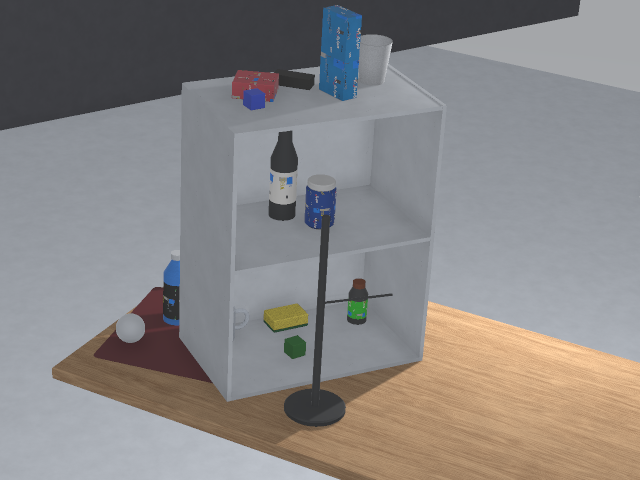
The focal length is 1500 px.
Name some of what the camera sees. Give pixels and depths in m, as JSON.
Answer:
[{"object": "sponge", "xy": [285, 318], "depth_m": 3.470}, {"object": "block", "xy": [254, 99], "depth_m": 3.045}]

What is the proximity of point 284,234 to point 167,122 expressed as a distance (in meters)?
3.809

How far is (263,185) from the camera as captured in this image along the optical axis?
132.67 inches

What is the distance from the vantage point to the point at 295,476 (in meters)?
4.531

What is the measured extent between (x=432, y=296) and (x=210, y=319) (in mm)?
2444

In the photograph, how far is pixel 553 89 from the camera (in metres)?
7.610

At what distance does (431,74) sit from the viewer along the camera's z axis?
771.4 centimetres

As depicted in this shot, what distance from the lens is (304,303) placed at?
3565mm

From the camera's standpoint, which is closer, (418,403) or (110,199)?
(418,403)

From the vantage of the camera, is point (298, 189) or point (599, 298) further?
point (599, 298)

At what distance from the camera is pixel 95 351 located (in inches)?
132.91

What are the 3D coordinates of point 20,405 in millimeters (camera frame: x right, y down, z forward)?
(-959, 530, 4798)

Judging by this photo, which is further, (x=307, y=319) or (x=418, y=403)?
(x=307, y=319)

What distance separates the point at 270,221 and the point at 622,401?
34.31 inches

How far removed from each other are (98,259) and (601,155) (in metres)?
2.475

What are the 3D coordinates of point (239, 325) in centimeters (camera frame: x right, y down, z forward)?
(-18.5, 19.7, 344.7)

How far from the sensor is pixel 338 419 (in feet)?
10.392

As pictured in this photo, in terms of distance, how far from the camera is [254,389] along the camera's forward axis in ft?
10.666
